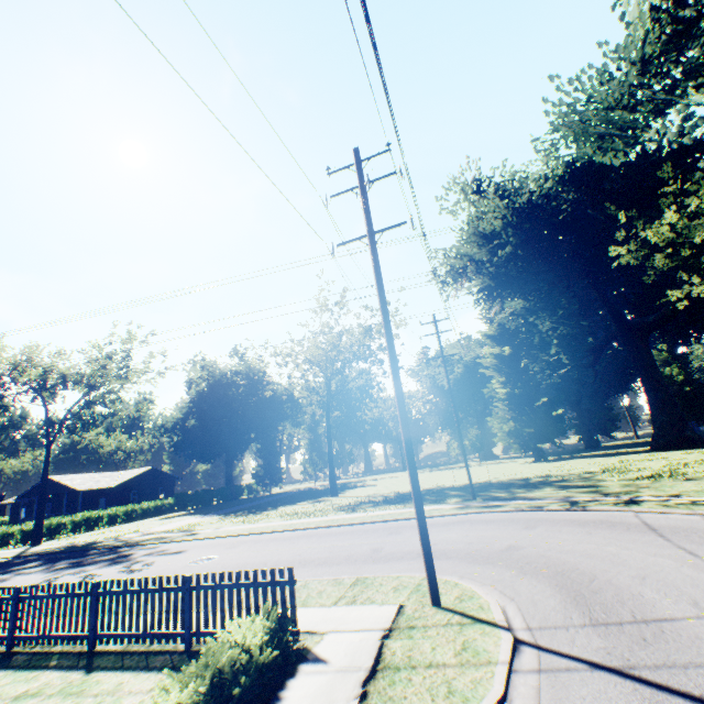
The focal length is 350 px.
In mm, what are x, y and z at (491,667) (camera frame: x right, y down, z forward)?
(1933, 4379, 4891)

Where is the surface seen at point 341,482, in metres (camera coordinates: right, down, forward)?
(-1.99, 24.76, 66.88)

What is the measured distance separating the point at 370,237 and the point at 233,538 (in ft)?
59.9

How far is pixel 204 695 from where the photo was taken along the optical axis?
15.1 feet

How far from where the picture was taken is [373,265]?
31.0 ft

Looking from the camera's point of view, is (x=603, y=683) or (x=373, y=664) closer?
(x=603, y=683)

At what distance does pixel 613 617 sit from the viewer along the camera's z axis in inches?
233

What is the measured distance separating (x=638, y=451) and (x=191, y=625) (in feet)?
161

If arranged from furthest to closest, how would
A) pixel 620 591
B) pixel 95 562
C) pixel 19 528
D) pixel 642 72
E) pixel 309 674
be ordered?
pixel 19 528, pixel 95 562, pixel 642 72, pixel 620 591, pixel 309 674

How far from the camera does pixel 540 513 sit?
1489 centimetres

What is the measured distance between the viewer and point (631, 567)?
786 cm

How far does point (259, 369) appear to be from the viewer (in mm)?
62469

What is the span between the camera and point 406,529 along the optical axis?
15398mm

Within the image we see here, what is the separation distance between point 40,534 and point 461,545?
126 ft

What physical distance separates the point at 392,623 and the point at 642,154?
1633 inches

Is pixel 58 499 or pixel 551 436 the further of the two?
pixel 58 499

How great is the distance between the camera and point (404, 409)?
8250 mm

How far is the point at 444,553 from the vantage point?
35.7ft

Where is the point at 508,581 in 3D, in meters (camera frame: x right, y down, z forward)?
(3.58, 5.23, 8.03)

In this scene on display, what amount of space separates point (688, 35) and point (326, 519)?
92.8 feet

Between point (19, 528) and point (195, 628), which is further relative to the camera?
point (19, 528)

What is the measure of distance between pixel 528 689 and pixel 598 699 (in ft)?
2.52

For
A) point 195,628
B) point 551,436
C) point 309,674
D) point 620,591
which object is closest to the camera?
point 309,674
